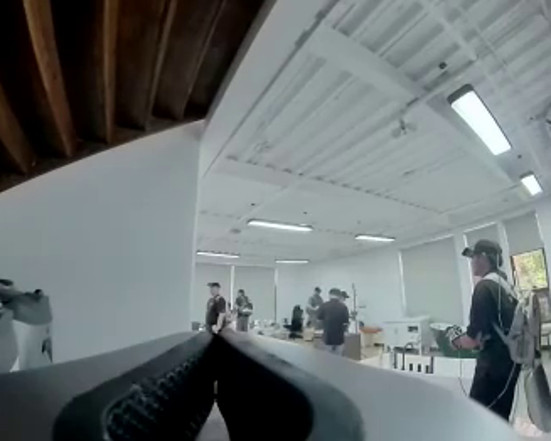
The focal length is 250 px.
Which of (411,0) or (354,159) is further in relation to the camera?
(354,159)

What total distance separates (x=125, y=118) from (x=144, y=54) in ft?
1.924

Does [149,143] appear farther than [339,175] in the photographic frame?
No

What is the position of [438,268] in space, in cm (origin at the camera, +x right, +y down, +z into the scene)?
(342.8, 100.5, 508.9)

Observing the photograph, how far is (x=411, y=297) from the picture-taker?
5.298 metres

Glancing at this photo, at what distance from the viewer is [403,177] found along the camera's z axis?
348.1 centimetres

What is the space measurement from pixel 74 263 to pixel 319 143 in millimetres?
2425

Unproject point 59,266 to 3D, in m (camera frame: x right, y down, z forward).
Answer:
(-1.308, 0.315, 1.210)

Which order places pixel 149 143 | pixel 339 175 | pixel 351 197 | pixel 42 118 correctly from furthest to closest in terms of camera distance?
1. pixel 351 197
2. pixel 339 175
3. pixel 149 143
4. pixel 42 118

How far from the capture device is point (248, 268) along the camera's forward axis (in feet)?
16.518

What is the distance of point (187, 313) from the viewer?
1.666m

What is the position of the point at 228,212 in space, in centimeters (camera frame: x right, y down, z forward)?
(-78.7, -12.4, 424.5)

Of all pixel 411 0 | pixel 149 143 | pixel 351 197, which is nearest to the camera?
pixel 411 0

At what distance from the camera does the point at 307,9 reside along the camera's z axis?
1025mm

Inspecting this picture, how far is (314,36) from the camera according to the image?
1.161 m

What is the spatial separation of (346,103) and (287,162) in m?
1.078

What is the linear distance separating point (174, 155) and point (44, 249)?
1.158 meters

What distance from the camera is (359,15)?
128.5 cm

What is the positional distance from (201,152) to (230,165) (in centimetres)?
63.7

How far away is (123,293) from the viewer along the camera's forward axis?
143.6cm

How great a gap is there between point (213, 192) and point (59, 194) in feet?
7.514

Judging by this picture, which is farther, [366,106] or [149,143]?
[366,106]

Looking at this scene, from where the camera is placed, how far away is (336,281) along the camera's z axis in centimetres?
552.9
